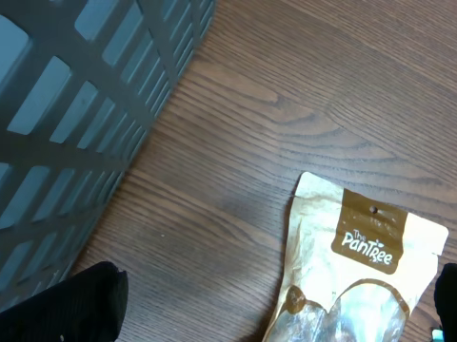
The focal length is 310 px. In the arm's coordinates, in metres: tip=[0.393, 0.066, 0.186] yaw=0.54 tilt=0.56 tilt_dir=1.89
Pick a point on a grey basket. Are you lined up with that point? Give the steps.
Grey basket: at (75, 62)
Where the gripper would land: (241, 226)
Offset right in the image ≈ -0.069 m
Offset up in the image ≈ 0.074 m
Image right, in the arm's axes = (cos(yaw), sin(yaw)) = (cos(0.54), sin(0.54)) = (0.858, 0.514)
Image up, in the arm's axes = (-sin(yaw), cos(yaw)) = (-0.514, 0.858)
Move = offset right * image right + offset up * image up = -0.069 * (0.858, 0.514) + 0.074 * (-0.514, 0.858) = (-0.097, 0.028) m
New position = tip + move = (0.393, 0.066) + (-0.097, 0.028) = (0.296, 0.094) m
Distance to move = sqrt((-0.097)^2 + 0.028^2) = 0.101 m
Lined up (within 0.02 m)? 0.101 >= 0.02, so no
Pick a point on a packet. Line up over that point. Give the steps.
Packet: at (366, 247)
Where the gripper would land: (241, 226)
Offset right in the image ≈ 0.111 m
Offset up in the image ≈ -0.017 m
Image right, in the arm's axes = (cos(yaw), sin(yaw)) = (cos(0.54), sin(0.54)) = (0.858, 0.514)
Image up, in the arm's axes = (-sin(yaw), cos(yaw)) = (-0.514, 0.858)
Move = offset right * image right + offset up * image up = 0.111 * (0.858, 0.514) + (-0.017) * (-0.514, 0.858) = (0.104, 0.042) m
New position = tip + move = (0.393, 0.066) + (0.104, 0.042) = (0.497, 0.108) m
Distance to move = sqrt(0.104^2 + 0.042^2) = 0.112 m
Already lined up (within 0.02 m)? 0.112 >= 0.02, so no
